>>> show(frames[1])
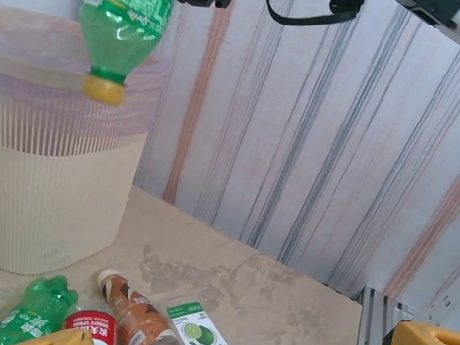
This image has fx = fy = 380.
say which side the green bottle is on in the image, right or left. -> left
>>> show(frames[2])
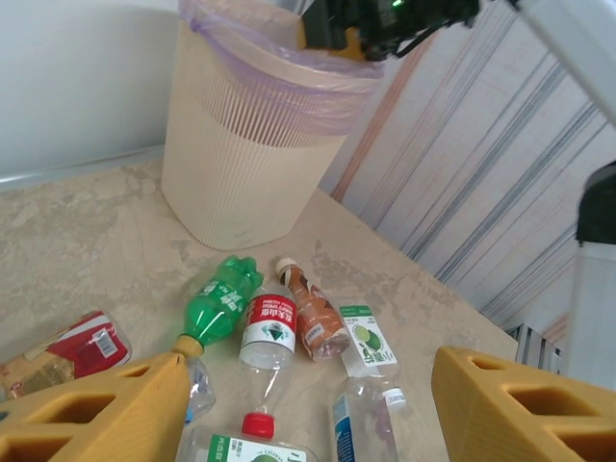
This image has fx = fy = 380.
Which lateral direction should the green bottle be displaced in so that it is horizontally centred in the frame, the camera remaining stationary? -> right
